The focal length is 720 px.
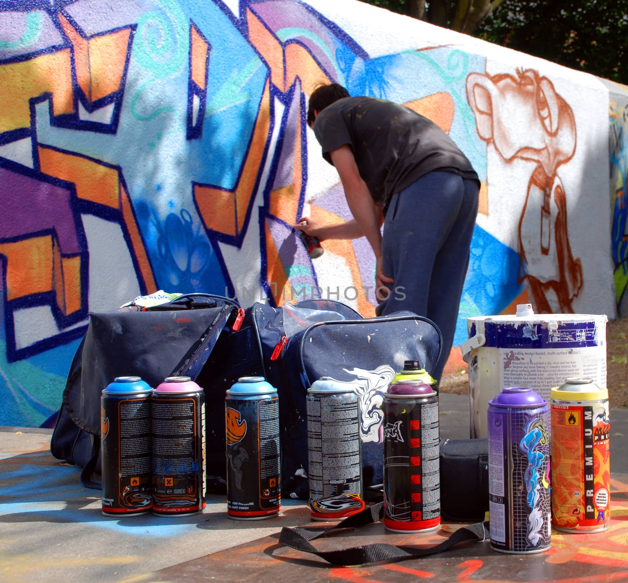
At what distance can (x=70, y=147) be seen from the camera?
405 centimetres

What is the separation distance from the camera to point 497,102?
21.7ft

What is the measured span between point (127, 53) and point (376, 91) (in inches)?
81.9

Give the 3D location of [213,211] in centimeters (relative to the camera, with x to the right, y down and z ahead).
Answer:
(-64, -51, 460)

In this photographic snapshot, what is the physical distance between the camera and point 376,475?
230 centimetres

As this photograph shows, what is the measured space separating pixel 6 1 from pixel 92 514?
9.63 ft

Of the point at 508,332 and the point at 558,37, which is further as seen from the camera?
the point at 558,37

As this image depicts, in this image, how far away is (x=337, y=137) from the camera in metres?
3.61

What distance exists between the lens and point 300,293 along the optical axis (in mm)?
5012

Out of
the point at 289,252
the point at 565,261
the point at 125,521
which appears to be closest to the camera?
the point at 125,521

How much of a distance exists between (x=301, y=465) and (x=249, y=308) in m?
0.57

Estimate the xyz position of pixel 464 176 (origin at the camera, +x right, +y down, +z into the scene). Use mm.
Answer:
(723, -551, 3482)

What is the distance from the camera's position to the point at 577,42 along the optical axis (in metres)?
14.4

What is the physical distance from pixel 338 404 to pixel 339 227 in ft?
8.45

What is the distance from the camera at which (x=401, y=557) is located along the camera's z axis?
1748 millimetres

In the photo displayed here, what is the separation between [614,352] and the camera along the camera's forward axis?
7.14 m

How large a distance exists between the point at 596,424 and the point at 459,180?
5.80 feet

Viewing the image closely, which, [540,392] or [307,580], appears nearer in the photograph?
[307,580]

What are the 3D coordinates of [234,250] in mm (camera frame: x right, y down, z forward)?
(-511, -264, 4684)

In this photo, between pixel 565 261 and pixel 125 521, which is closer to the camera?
pixel 125 521

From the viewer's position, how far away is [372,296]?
546cm

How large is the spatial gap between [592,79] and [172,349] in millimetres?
7002

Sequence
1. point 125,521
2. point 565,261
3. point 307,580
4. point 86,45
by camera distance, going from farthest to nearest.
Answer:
point 565,261, point 86,45, point 125,521, point 307,580
